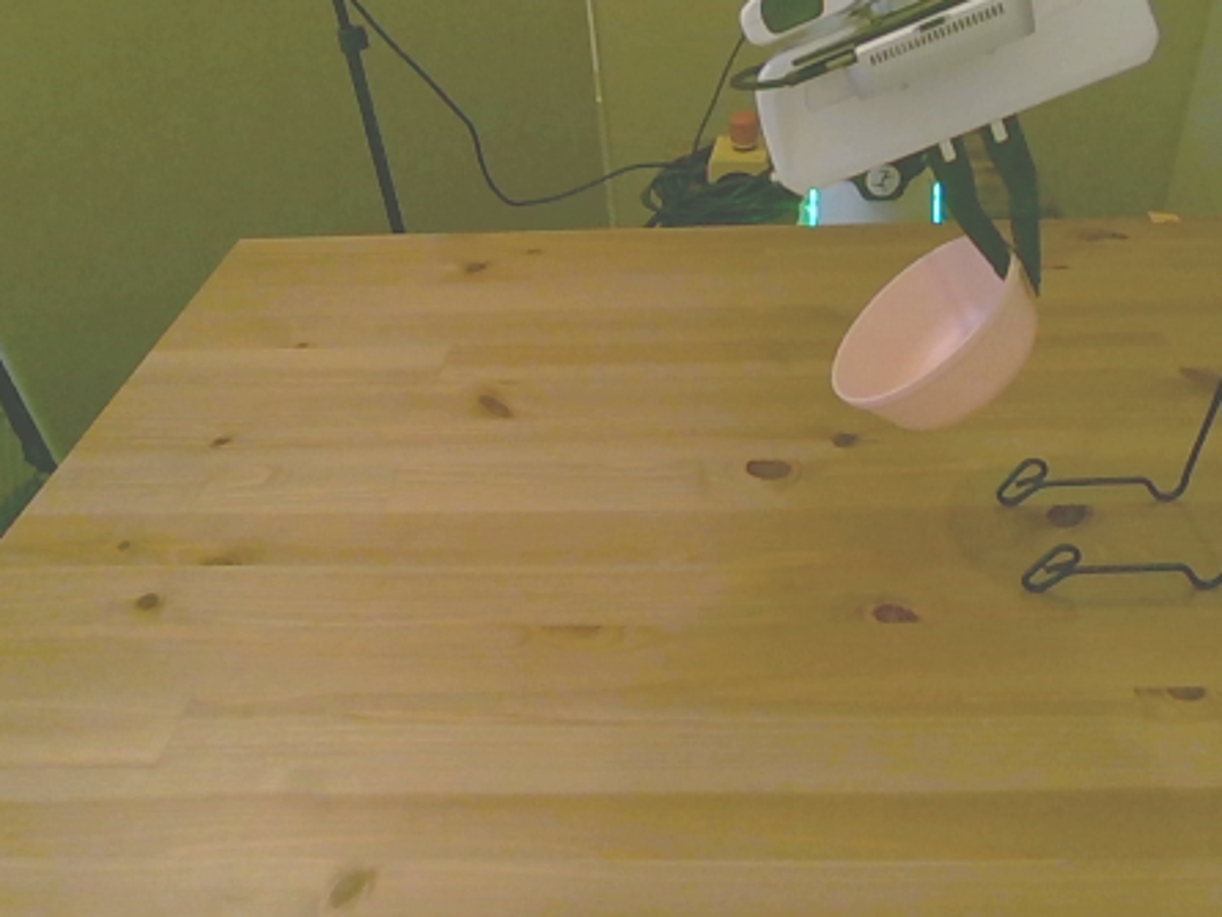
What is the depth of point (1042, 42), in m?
0.529
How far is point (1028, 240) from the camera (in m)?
0.569
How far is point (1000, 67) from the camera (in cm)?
53.6
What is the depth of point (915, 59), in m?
0.542
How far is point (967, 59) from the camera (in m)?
0.537
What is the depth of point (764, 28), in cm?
53.2
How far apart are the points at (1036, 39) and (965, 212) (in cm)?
9.4
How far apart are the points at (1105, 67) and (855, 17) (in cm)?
12.4
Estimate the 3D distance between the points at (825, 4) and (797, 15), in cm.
1.4
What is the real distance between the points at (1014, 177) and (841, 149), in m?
0.090
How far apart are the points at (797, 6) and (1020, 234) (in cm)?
16.6
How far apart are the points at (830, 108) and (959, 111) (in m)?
0.064
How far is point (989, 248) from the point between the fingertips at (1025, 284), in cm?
3.3
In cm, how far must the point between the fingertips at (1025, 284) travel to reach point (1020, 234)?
3.3
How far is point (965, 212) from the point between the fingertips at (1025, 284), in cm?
5.6
